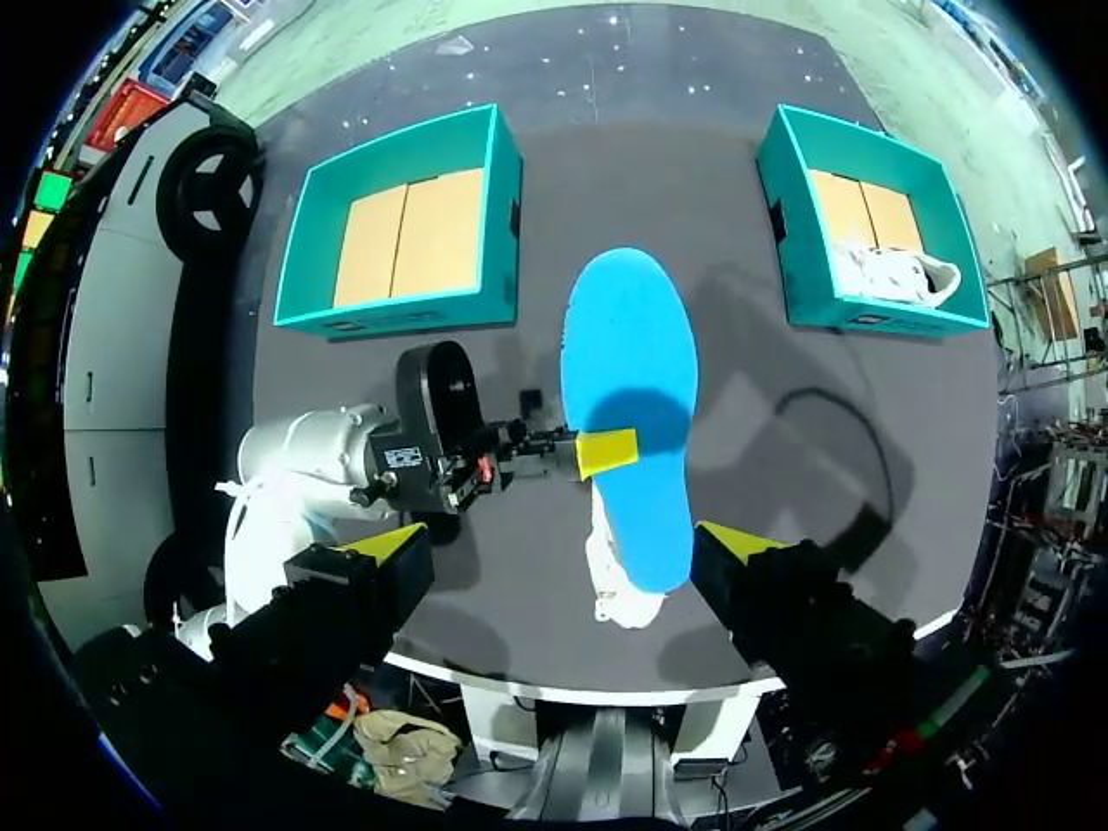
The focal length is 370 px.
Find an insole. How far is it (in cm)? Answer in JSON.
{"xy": [634, 416], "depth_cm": 22.9}
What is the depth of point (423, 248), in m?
0.538
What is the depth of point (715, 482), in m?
0.466
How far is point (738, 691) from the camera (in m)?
0.446
